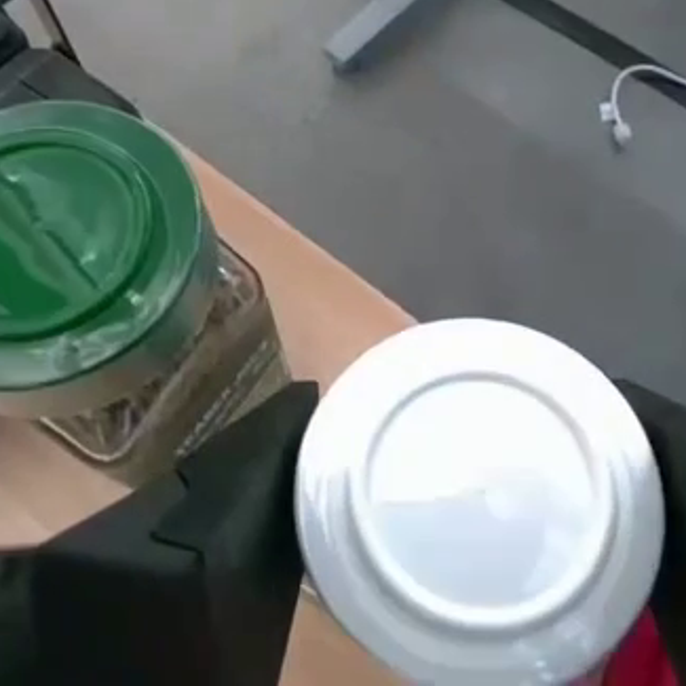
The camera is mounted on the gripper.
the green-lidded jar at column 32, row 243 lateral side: left
